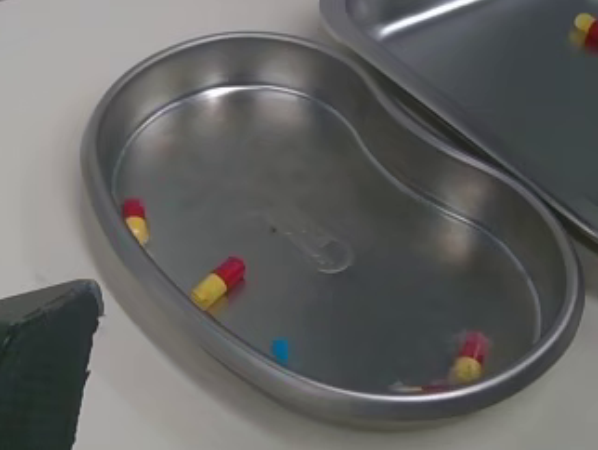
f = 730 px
I'd like to know which is nearer the camera: the surface at <429, 119> or the surface at <507, 285>.
the surface at <507, 285>

From the camera, how far is the surface at <344, 413>?
18.1 centimetres

Which is nearer to us in this shot, the surface at <210, 272> or the surface at <270, 54>?
the surface at <210, 272>

How long would a straight line from the surface at <270, 54> to the surface at <429, 119> be?
7.1 centimetres

How far into the scene is the surface at <305, 49>, counting from the camera?
28.8 centimetres

Looking at this photo, what's the depth of the surface at <210, 179>?
25.9 centimetres

Quick check: how far is the surface at <344, 413> from the surface at <305, 49>?
15.7 centimetres

what's the real distance the surface at <210, 272> to the surface at <507, 285>
9.1 centimetres

